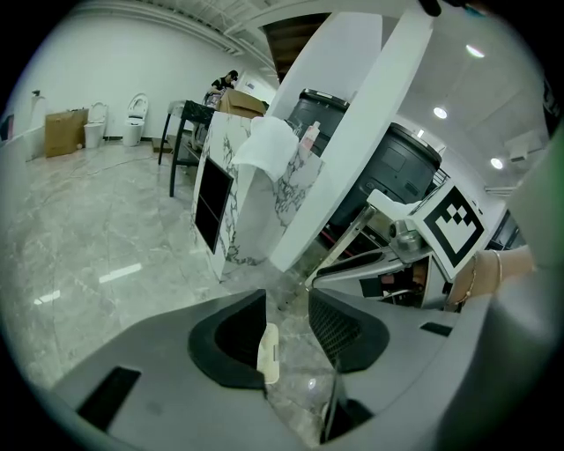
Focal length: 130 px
Q: From where this photo was taken, how far away is the point at <360, 197>, in centimetres? A rough figure will do. Return JSON.
A: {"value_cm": 87}
Q: Could you check which is nearer to the camera, the point at <230, 136> or the point at <394, 229>? Return JSON.
A: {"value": "point at <394, 229>"}
Q: Can you tell how far the point at <366, 199> is from the camera, in centimetres? A rough figure will do. Return JSON.
A: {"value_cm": 86}
Q: Is the point at <372, 292> less than 20 centimeters away from where the picture was taken? Return JSON.
A: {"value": true}
Q: what depth is the point at <185, 231> at
Give it in centimetres. A rough figure will do. Return JSON.
A: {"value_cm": 84}
Q: At what distance from the camera does the point at <382, 198> appear, in centimetres? A rough figure will do. Return JSON.
A: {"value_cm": 36}
